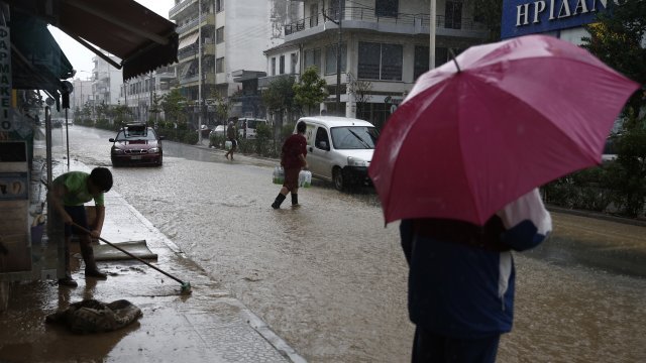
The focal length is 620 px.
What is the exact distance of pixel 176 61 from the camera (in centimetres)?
732

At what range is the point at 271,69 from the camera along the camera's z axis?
162 feet

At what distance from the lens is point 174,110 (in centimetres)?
5344

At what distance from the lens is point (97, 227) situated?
5926 mm

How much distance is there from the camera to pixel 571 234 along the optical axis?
34.6 ft

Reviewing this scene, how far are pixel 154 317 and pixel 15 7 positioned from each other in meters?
3.38

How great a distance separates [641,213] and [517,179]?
38.7 feet

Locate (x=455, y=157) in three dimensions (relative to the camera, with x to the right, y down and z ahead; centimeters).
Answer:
(49, -9, 229)

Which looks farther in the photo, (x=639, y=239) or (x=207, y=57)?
(x=207, y=57)

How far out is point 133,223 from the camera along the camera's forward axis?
10.2 meters

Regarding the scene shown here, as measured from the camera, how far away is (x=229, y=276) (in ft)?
23.6

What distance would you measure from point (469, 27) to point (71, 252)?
3413 cm

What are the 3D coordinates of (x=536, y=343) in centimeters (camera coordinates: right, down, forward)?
(173, 132, 506)

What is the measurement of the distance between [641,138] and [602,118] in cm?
1086

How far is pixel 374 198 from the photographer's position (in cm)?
1493

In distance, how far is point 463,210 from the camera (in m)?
2.26

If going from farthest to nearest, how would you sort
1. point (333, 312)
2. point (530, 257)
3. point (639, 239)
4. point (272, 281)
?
point (639, 239) > point (530, 257) > point (272, 281) > point (333, 312)

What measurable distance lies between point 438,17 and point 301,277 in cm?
3311

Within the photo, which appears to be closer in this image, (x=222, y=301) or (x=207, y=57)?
(x=222, y=301)

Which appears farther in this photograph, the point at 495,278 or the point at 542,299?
the point at 542,299

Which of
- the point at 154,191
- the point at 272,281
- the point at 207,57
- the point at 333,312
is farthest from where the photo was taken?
the point at 207,57

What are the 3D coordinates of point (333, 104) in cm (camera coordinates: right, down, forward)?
(65, -474, 3825)

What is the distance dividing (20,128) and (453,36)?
34.4 metres
